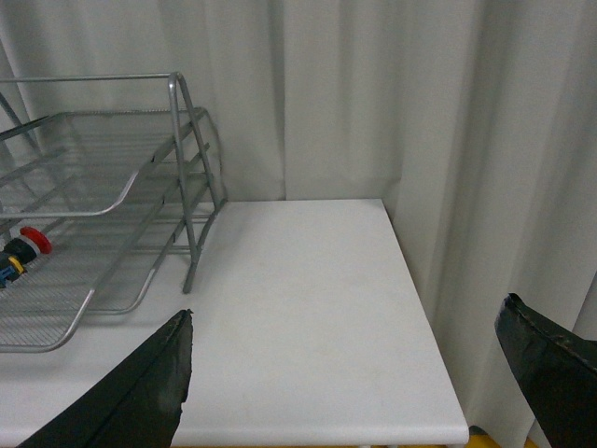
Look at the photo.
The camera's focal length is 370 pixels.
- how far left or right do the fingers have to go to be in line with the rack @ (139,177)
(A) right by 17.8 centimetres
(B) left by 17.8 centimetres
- (B)
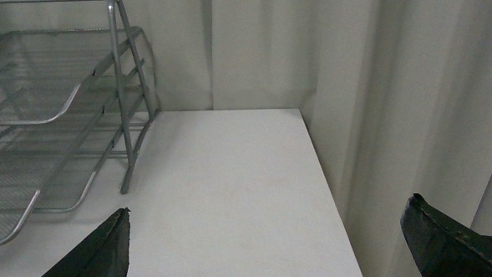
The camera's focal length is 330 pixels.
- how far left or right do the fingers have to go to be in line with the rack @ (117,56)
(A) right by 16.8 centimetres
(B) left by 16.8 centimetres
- (B)
